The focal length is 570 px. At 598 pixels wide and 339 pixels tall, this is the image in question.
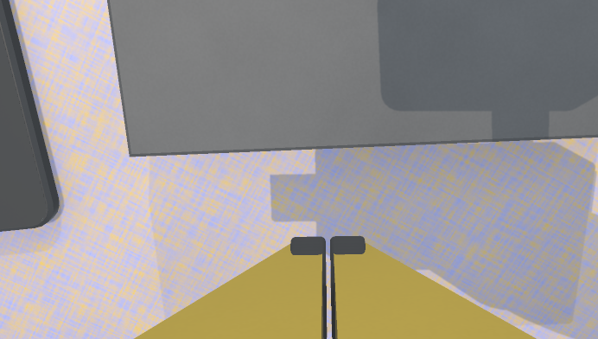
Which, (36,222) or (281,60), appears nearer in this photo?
(281,60)

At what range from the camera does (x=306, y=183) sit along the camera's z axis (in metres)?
0.226

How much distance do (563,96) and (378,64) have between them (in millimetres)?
54

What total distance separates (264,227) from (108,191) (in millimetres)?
63

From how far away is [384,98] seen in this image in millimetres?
162

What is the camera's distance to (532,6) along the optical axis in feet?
0.501

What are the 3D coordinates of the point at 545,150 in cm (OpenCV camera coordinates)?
(9.5, -0.7, 21.7)

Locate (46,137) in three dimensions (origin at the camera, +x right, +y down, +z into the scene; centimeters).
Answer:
(-9.7, -1.3, 22.5)

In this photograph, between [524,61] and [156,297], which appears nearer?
[524,61]

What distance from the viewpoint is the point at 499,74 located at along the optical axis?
15.8cm

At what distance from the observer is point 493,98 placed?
16.0 centimetres

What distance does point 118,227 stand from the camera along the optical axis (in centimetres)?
23.5

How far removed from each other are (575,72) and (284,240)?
12.6 cm

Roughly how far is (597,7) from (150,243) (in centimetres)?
18.1

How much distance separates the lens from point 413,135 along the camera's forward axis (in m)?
0.165

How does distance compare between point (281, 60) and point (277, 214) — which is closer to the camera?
point (281, 60)

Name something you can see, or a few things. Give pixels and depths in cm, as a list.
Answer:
- block (397, 47): 15.8 cm

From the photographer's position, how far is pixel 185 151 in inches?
6.67
